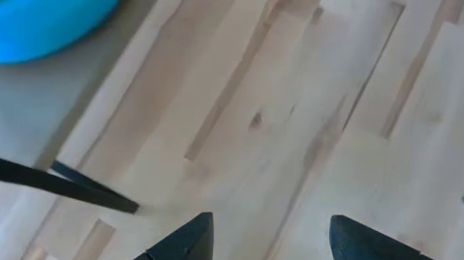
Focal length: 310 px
Quick check: fingertips to the bowl at [23, 22], along the approach axis, how far? 2.4 inches
Must the end effector translate rightward to align with the bowl at [23, 22]? No
To line the tool tip up with the bowl at [23, 22], do you move up or down in the image? Up
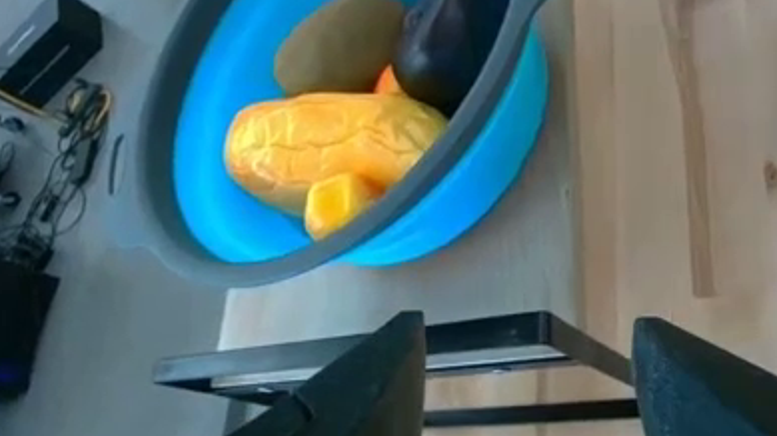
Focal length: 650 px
Quick check: fingertips to the fruit at [350, 99], along the approach axis, how far? 6.4 inches
Must the end effector translate rightward to align with the fruit at [350, 99]? No
To line the tool tip up with the fruit at [350, 99], do you move up or down in the image? Up
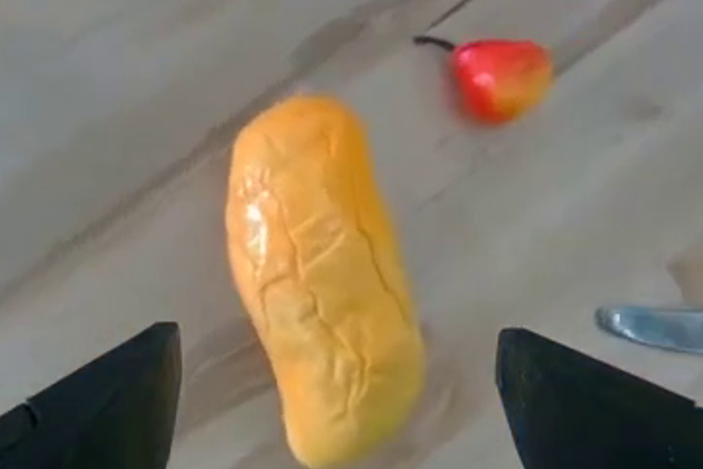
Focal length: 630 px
Quick check: fingertips to the long yellow fruit at [322, 283], along the approach axis, how far? 2.8 inches
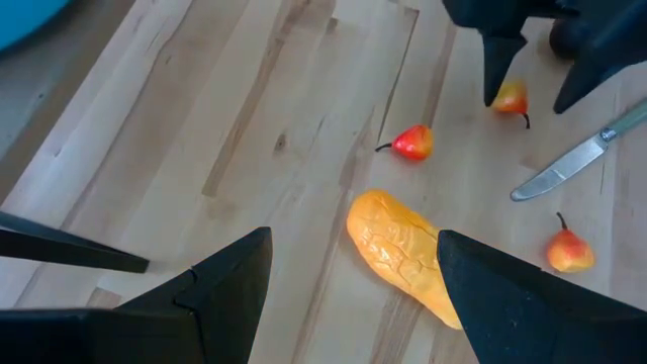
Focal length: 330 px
Quick check: fingertips to the elongated orange-yellow fruit at [405, 257], along the approach axis, how far? 3.8 inches
